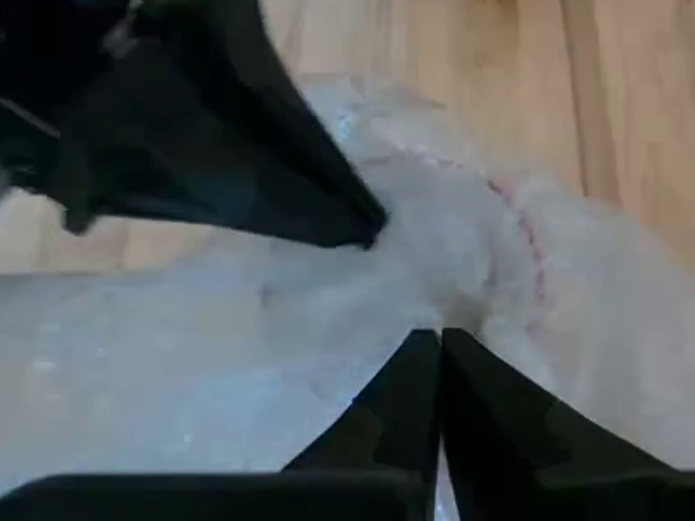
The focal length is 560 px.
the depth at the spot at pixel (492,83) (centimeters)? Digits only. 31.5
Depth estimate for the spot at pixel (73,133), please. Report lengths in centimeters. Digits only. 12.2
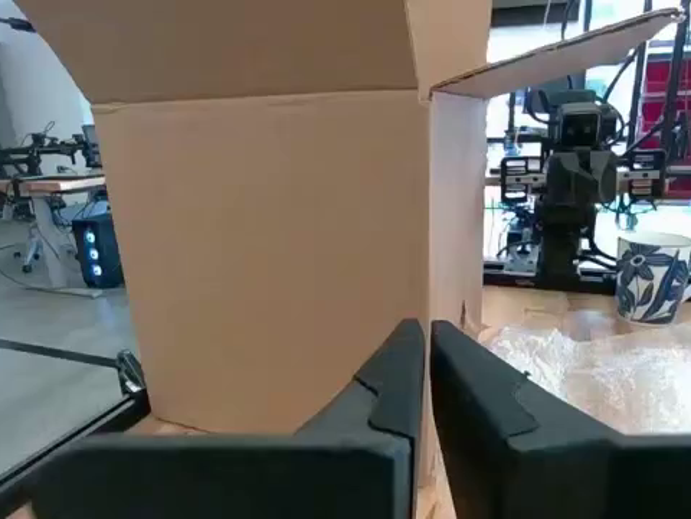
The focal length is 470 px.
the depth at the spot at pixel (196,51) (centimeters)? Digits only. 28.1
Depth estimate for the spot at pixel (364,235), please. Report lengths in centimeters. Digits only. 29.0
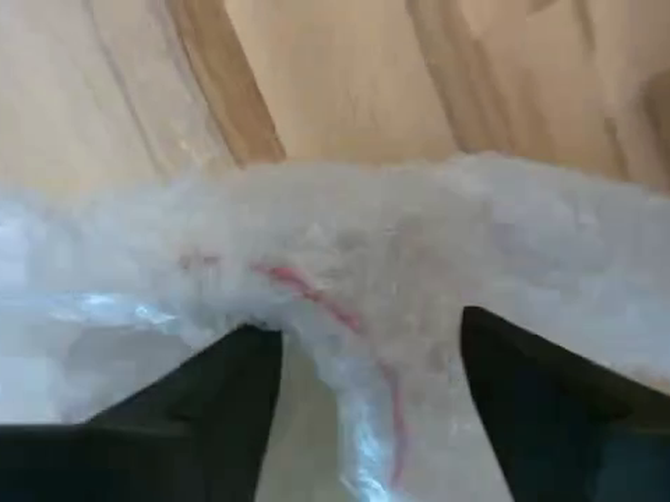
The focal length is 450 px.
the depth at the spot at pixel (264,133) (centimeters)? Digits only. 20.3
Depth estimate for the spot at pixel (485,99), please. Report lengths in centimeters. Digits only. 18.7
